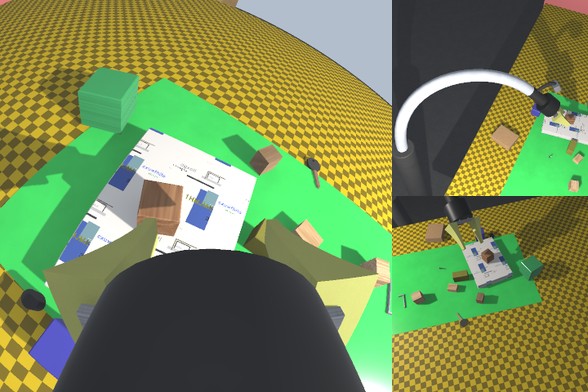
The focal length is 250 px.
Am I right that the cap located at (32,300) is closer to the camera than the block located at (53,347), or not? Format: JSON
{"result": false}
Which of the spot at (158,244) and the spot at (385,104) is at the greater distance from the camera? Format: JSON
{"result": "spot at (385,104)"}
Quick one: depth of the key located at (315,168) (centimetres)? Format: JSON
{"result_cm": 33.7}
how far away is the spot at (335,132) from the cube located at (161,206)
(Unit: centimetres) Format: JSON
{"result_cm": 39.1}
